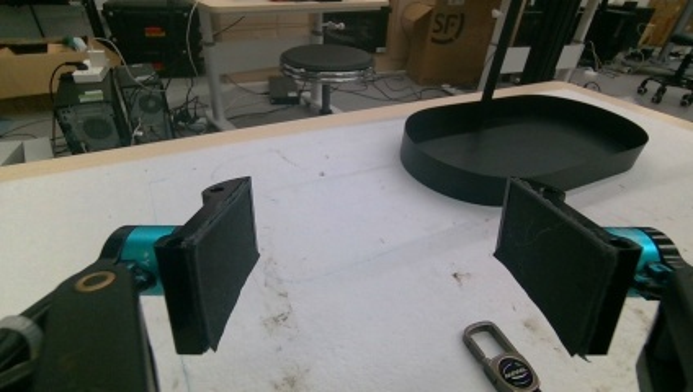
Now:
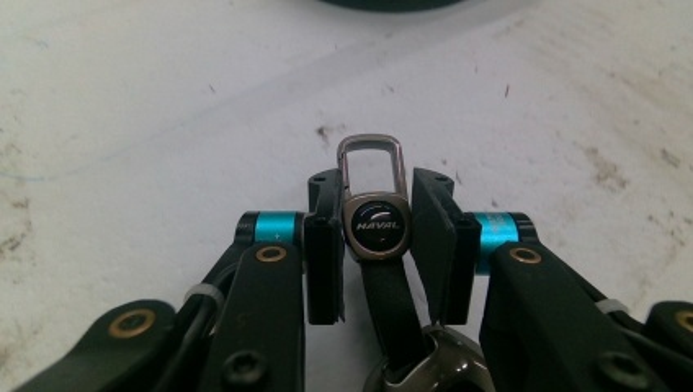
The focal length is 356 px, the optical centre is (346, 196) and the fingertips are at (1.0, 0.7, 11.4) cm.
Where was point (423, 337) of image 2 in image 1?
out of view
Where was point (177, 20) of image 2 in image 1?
[352, 195]
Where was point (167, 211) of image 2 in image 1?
[370, 311]
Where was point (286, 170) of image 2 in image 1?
[438, 297]
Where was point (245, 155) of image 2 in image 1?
[411, 284]
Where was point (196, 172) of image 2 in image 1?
[383, 290]
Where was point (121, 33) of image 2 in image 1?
[319, 199]
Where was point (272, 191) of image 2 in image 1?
[431, 309]
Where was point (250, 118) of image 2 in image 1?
[409, 261]
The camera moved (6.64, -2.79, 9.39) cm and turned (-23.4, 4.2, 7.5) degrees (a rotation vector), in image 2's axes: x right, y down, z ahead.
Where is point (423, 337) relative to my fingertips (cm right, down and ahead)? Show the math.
In image 1: out of view, so can't triangulate
Depth ≈ 8.7 cm
Right of the camera = (x − centre x) × depth ÷ focal length = (423 − 346) × 8.7 ÷ 356 = 1.9 cm
Down from the camera = (y − centre y) × depth ÷ focal length = (337 − 196) × 8.7 ÷ 356 = 3.4 cm
From the fingertips = (right, down, depth) − fingertips = (1.9, 3.4, 8.7) − (1.0, 0.7, 11.4) = (0.9, 2.7, -2.7) cm
Between the fingers? maybe
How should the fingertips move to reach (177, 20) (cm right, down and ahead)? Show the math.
In image 1: (352, 195)
Lens distortion: small
Corrected for the turn = (352, 195) rotated by (23.4, -4.2, -7.5) degrees = (314, 42)
Shift in x = 314 − 177 = 137 px
Pixels from centre = 314 − 346 = -32 px
Depth = (focal length × move right − pixels from centre × move ahead) ÷ shift = (356 × 6.64 − (-32) × 9.39) ÷ 137 = (2363.84 − (-300.48)) ÷ 137 = 2664.32 ÷ 137 = 19.4 cm
Right of the camera = (x − centre x) × depth ÷ focal length = (177 − 346) × 19.4 ÷ 356 = -9.2 cm
Down from the camera = (y − centre y) × depth ÷ focal length = (20 − 196) × 19.4 ÷ 356 = -9.6 cm
From the fingertips = (right, down, depth) − fingertips = (-9.2, -9.6, 19.4) − (1.0, 0.7, 11.4) = (-10.2, -10.3, 8.0) cm
Between the fingers? no
